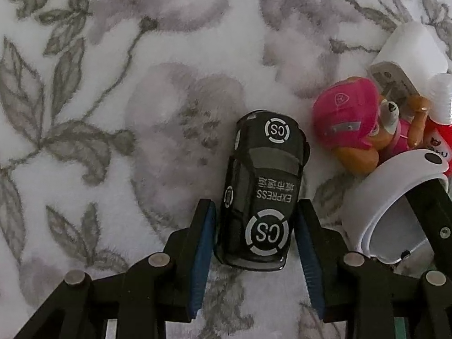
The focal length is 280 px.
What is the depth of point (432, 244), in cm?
10.2
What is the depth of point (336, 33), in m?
0.151
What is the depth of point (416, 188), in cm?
11.4
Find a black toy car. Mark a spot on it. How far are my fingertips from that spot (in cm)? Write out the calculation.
Where the fingertips would meet: at (250, 208), depth ≈ 13.1 cm
Black toy car: at (268, 158), depth ≈ 11.4 cm
Ahead = object depth - fingertip depth = 11.4 - 13.1 = -1.7 cm
Right of the fingertips ≈ 0.8 cm
Down from the fingertips ≈ -2.5 cm
Total distance = sqrt(ahead^2 + right^2 + down^2) = sqrt((-1.7)^2 + 0.8^2 + (-2.5)^2) = 3.1 cm
